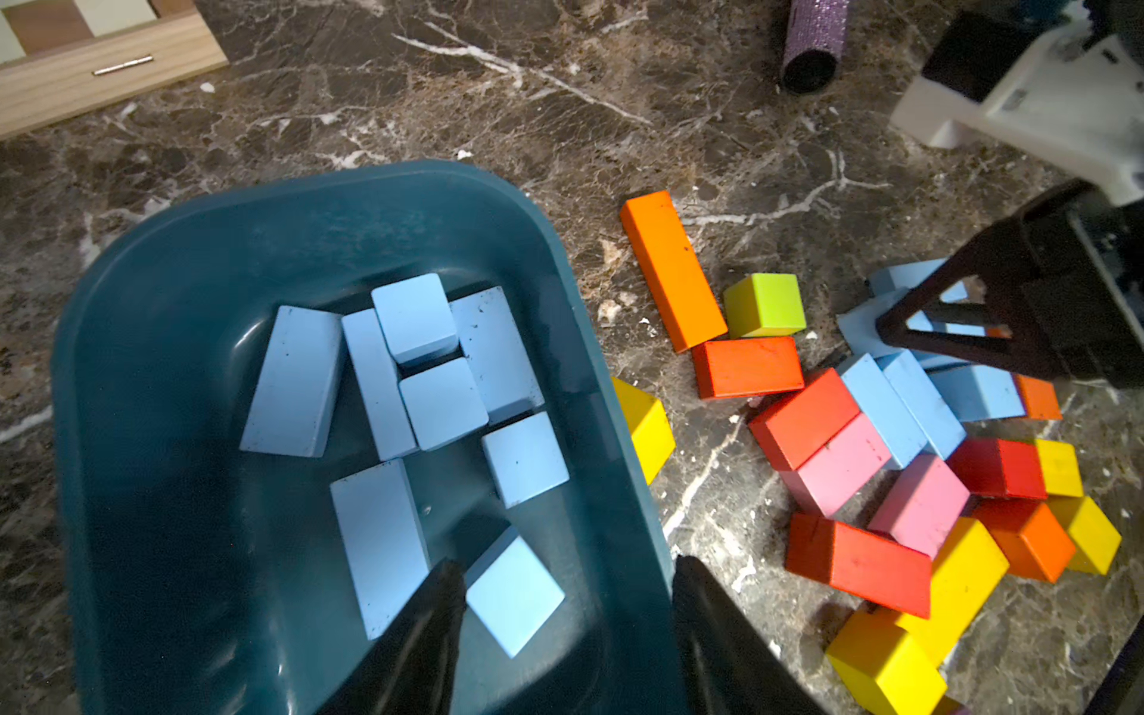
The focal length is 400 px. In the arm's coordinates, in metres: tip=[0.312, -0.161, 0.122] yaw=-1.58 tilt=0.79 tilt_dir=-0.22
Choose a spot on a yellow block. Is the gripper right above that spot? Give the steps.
Yellow block: at (649, 428)
Going straight down, the gripper lands at: (522, 530)
Error right in the picture ≈ 0.061 m
Error up in the picture ≈ 0.043 m
Picture right, in the arm's axes = (cos(yaw), sin(yaw)) = (cos(-1.58), sin(-1.58)) = (-0.009, -1.000)
Picture up, in the arm's axes = (-sin(yaw), cos(yaw)) = (1.000, -0.009)
Move = error right × picture right + error up × picture up = 0.061 × (-0.009, -1.000) + 0.043 × (1.000, -0.009) = (0.042, -0.061) m
New position = tip + move = (0.312, -0.161) + (0.042, -0.061) = (0.354, -0.222) m
Distance to move = √(0.042² + (-0.061)²) = 0.074 m
Lined up (within 0.02 m)? 0.074 ≥ 0.02, so no
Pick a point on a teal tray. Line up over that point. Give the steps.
Teal tray: at (185, 260)
Going straight down, the gripper lands at: (522, 530)
Error right in the picture ≈ -0.129 m
Error up in the picture ≈ 0.091 m
Picture right, in the arm's axes = (cos(yaw), sin(yaw)) = (cos(-1.58), sin(-1.58)) = (-0.009, -1.000)
Picture up, in the arm's axes = (-sin(yaw), cos(yaw)) = (1.000, -0.009)
Move = error right × picture right + error up × picture up = -0.129 × (-0.009, -1.000) + 0.091 × (1.000, -0.009) = (0.092, 0.128) m
New position = tip + move = (0.312, -0.161) + (0.092, 0.128) = (0.404, -0.033) m
Distance to move = √(0.092² + 0.128²) = 0.158 m
Lined up already (within 0.02 m)? 0.158 ≥ 0.02, so no
